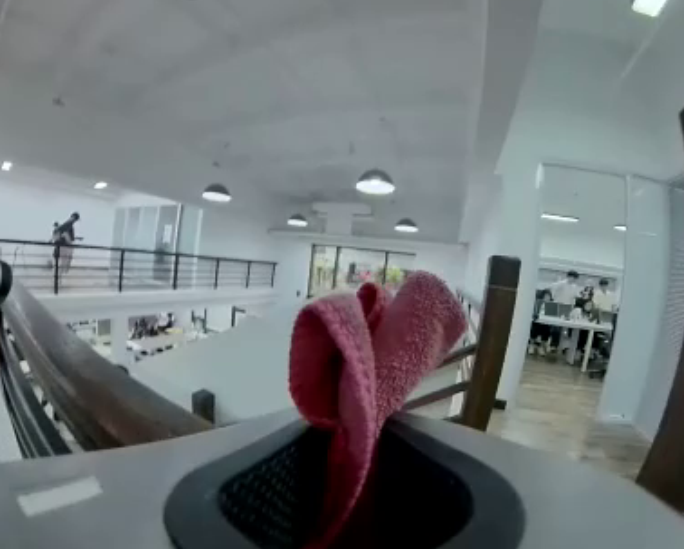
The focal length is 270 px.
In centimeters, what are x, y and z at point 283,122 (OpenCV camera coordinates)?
(-89.9, -228.0, 375.2)

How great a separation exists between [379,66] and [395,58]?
0.681ft

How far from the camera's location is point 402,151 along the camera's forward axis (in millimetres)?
4043

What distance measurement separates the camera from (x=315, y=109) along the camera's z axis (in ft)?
11.134

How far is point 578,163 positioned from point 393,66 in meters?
2.051

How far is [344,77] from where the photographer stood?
2.735 meters

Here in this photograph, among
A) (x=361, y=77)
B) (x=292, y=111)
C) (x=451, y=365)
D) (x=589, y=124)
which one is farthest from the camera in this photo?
(x=292, y=111)

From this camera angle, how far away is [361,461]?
0.083 metres

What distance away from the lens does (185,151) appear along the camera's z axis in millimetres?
4498

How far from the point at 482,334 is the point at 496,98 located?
3.705 feet

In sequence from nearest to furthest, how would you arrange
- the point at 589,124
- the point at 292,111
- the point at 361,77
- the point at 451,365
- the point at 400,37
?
1. the point at 451,365
2. the point at 589,124
3. the point at 400,37
4. the point at 361,77
5. the point at 292,111

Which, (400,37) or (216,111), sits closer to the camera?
(400,37)

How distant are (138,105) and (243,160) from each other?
2.167m

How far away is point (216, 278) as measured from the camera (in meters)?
6.099

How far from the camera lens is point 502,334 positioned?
3.424ft

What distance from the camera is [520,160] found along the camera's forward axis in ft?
6.083

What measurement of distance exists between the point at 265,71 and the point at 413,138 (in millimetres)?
2199

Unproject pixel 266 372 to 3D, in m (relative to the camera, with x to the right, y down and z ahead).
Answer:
(-0.482, 0.620, 1.648)

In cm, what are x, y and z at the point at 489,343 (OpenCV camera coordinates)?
(63.3, 29.7, 105.4)

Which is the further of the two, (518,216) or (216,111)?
(216,111)

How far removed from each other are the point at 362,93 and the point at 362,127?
681 mm

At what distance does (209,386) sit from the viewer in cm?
189.1

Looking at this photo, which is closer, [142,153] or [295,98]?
[295,98]
